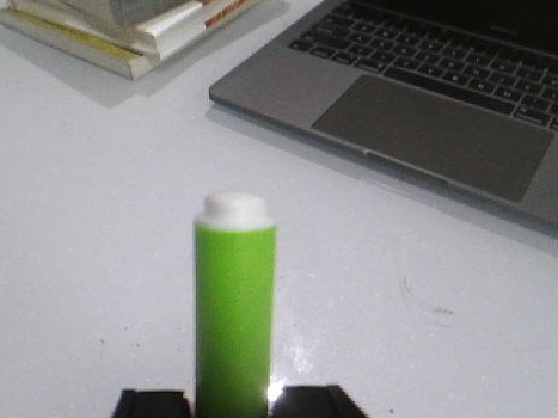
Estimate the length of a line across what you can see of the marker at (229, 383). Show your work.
True size ≈ 1.4 cm
Edge pixels: (195, 383), (269, 383)
Size in pixels = 269 - 195 = 74 px
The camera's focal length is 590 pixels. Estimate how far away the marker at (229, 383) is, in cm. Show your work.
Distance = focal length · true size / size in pixels = 590 · 1.4 / 74 = 11.2 cm
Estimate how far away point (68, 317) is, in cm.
29.7
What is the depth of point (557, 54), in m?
0.461
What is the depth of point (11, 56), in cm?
47.0
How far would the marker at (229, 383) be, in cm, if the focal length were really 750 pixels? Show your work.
Distance = focal length · true size / size in pixels = 750 · 1.4 / 74 = 14.2 cm
